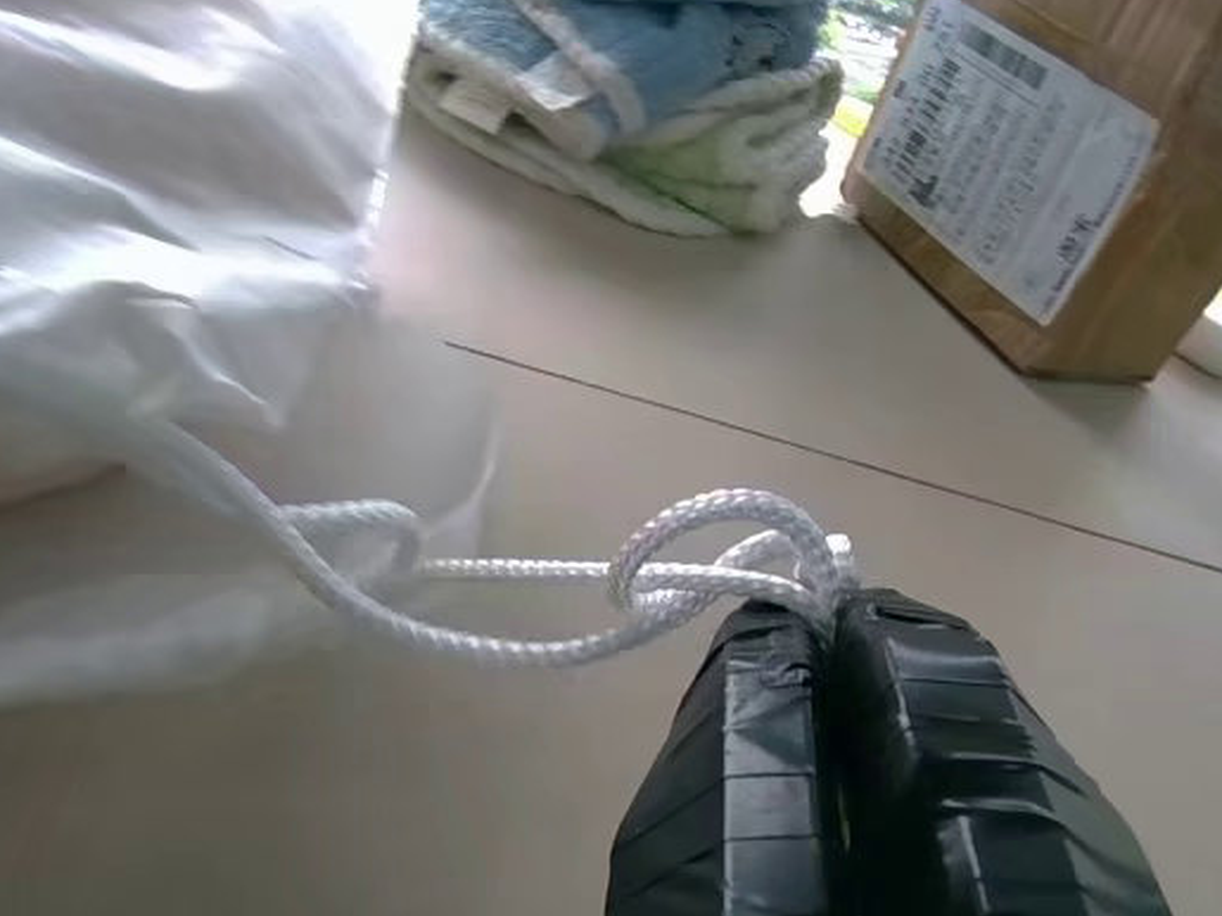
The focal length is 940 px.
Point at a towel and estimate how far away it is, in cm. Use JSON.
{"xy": [594, 72], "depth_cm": 27.9}
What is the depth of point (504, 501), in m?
0.193
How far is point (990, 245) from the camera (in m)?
0.332
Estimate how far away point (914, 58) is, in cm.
34.8
